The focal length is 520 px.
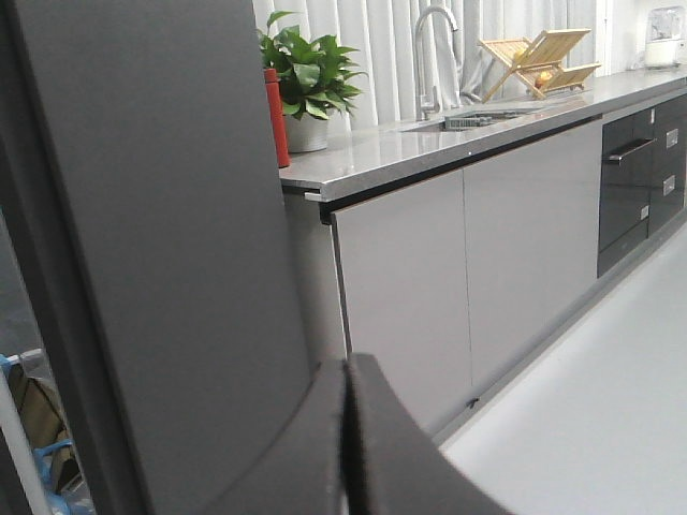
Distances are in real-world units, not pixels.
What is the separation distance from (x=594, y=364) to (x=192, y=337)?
1.750m

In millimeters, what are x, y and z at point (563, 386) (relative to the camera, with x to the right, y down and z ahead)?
(781, 510, 1920)

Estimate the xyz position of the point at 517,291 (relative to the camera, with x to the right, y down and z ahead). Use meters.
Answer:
(0.562, 0.148, 1.739)

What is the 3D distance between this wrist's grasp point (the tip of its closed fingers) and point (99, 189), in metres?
0.630

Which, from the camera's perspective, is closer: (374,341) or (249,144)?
(249,144)

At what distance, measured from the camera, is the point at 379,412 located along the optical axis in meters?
0.088

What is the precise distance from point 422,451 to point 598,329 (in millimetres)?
2448

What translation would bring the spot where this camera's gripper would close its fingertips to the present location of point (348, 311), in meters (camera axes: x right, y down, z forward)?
(0.001, 0.108, 1.007)

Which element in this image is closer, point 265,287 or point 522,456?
point 265,287

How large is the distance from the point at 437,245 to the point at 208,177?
727 millimetres

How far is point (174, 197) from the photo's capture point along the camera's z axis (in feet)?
2.449

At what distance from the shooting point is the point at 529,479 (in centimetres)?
154.6

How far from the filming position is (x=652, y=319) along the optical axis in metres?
2.327

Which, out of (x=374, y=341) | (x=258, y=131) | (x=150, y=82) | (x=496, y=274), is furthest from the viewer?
(x=496, y=274)

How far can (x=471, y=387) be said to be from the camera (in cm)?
159.7

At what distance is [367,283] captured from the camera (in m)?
1.167

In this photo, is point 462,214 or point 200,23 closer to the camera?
point 200,23

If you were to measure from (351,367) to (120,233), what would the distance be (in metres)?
0.647

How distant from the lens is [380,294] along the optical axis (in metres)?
1.202

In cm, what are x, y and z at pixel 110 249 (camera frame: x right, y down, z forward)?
(-30.1, 0.4, 67.0)

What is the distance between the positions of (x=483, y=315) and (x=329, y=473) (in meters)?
1.578

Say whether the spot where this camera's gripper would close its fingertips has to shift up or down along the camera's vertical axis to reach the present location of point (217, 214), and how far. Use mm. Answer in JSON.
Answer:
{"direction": "up", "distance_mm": 81}

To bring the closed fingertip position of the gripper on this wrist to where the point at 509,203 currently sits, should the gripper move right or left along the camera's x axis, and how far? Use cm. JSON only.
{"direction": "right", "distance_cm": 49.5}

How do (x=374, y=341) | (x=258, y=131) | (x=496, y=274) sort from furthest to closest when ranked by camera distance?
(x=496, y=274) > (x=374, y=341) > (x=258, y=131)

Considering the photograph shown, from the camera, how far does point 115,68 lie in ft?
2.193

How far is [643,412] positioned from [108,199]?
5.948 ft

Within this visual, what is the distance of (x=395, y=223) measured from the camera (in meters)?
1.224
